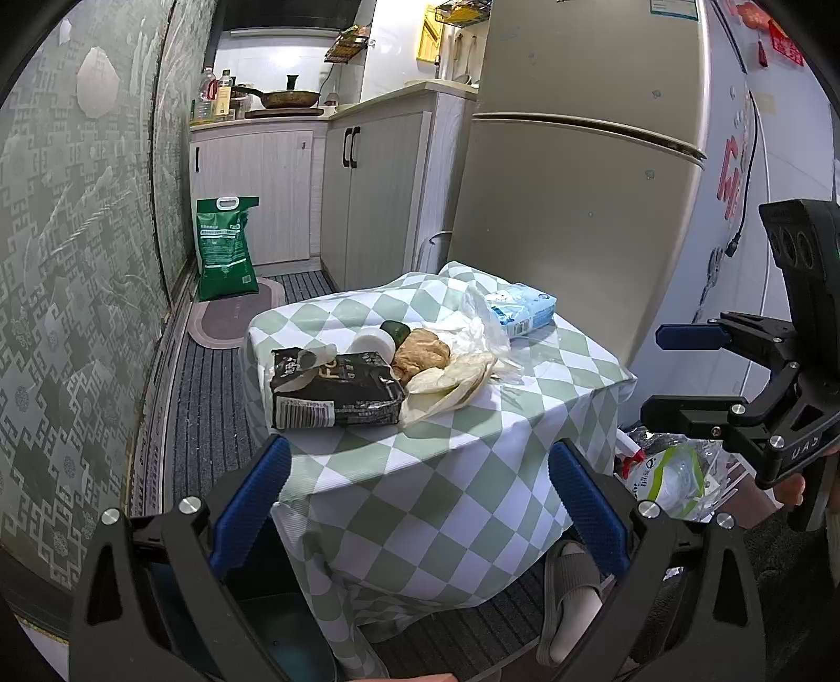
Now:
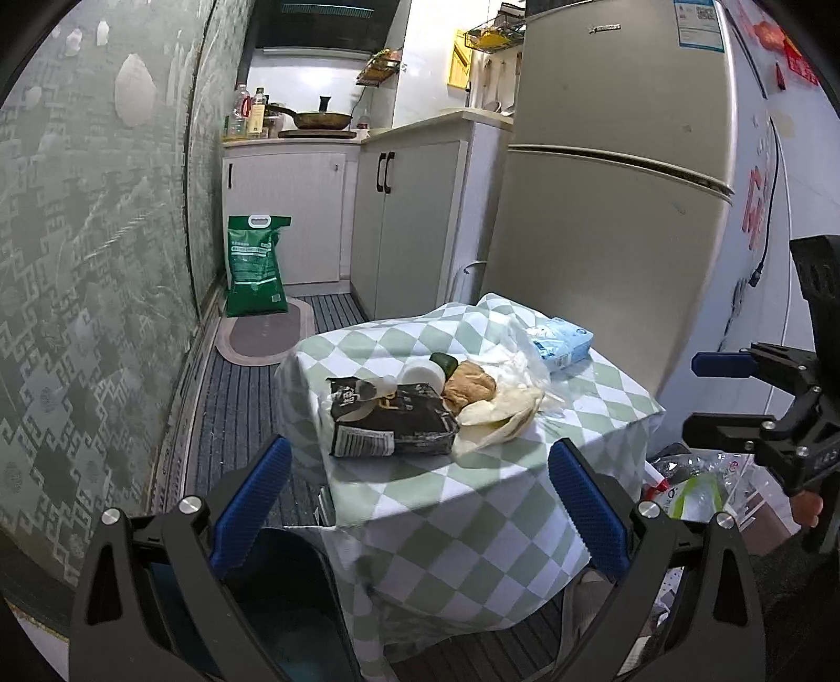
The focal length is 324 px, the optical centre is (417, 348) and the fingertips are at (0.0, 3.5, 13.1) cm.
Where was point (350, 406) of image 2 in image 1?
[289, 376]
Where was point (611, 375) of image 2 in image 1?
[576, 341]
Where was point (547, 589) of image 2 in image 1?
[516, 565]
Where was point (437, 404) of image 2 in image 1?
[383, 372]
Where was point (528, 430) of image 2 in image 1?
[481, 398]
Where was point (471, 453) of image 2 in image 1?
[419, 422]
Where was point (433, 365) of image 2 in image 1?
[383, 333]
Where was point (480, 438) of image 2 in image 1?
[428, 407]
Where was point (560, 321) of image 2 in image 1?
[522, 287]
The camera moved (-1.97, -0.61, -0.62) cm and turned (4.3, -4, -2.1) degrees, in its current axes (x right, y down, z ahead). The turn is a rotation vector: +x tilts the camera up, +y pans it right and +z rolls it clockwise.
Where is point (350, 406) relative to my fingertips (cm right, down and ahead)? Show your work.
Same point in image 1: (289, 376)
Lens distortion: too large to triangulate
Depth by eye ≈ 16.5 cm
Right of the camera = (x − centre x) × depth / focal length = (350 − 417) × 16.5 / 324 = -3.4 cm
Down from the camera = (y − centre y) × depth / focal length = (406 − 348) × 16.5 / 324 = 3.0 cm
Offset = (right, down, depth) − fingertips = (-3.4, 3.0, 16.5) − (0.0, 3.5, 13.1) = (-3.4, -0.5, 3.4) cm
Between the fingers? no
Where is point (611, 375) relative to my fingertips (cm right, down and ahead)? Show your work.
Same point in image 1: (576, 341)
Lens distortion: too large to triangulate
Depth by eye ≈ 27.2 cm
Right of the camera ≈ 18.8 cm
Down from the camera ≈ 2.6 cm
Offset = (right, down, depth) − fingertips = (18.8, 2.6, 27.2) − (0.0, 3.5, 13.1) = (18.8, -0.9, 14.1) cm
Between the fingers? no
